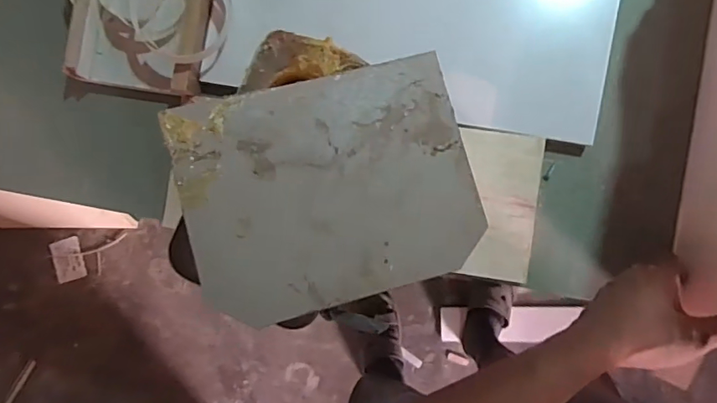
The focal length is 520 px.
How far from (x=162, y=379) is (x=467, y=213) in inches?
57.02

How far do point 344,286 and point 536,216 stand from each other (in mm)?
332

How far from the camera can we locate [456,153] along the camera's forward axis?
308 mm

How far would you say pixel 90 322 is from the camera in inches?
60.57

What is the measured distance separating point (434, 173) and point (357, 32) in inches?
12.49

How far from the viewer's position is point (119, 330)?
4.964ft

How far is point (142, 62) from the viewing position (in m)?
0.58

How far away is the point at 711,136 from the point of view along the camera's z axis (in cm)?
51.5

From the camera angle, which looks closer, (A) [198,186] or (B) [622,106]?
(A) [198,186]

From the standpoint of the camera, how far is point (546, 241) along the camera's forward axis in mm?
554

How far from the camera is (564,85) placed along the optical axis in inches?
21.42

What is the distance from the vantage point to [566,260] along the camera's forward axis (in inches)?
21.65

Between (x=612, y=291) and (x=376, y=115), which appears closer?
(x=376, y=115)

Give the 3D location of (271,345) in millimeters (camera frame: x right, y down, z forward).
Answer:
(-240, 397, 1427)

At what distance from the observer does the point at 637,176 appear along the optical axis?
55.3 cm

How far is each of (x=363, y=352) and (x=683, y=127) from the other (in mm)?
996

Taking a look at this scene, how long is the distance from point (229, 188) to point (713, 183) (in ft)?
1.48

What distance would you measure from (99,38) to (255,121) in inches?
15.82

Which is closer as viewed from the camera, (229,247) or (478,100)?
(229,247)

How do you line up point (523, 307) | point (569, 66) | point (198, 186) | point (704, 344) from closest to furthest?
point (198, 186), point (704, 344), point (569, 66), point (523, 307)

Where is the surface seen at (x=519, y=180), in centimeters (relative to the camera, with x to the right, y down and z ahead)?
(16.5, -2.2, 54.5)

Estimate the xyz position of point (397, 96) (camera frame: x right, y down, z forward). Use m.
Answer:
(0.023, -0.062, 0.307)

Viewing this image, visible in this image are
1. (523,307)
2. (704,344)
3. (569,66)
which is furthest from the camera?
(523,307)
